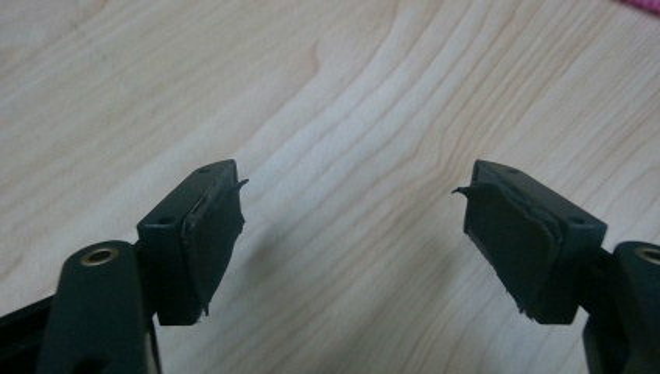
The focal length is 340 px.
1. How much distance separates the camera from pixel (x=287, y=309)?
10.7 centimeters
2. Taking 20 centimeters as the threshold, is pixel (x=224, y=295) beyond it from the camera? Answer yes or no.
no
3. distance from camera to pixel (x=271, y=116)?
13.5 centimeters
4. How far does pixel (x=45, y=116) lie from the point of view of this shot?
13.6 centimeters
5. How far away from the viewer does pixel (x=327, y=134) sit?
13.2 centimeters
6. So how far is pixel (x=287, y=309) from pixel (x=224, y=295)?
2.1 centimeters
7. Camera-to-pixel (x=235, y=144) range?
13.0 centimeters
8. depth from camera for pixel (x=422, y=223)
11.8 centimeters
